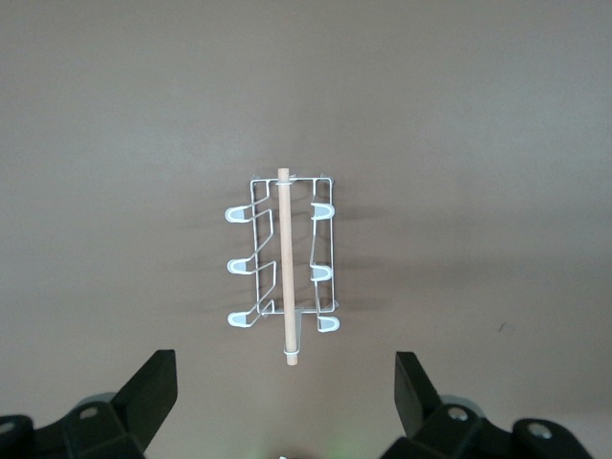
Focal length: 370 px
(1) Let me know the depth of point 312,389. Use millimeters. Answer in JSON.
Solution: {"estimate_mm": 673}
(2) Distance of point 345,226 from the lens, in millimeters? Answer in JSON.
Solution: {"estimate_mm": 626}
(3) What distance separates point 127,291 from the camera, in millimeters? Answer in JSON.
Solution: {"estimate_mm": 650}
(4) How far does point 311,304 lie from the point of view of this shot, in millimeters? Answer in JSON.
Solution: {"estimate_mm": 646}
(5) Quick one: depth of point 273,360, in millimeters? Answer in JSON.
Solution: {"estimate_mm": 665}
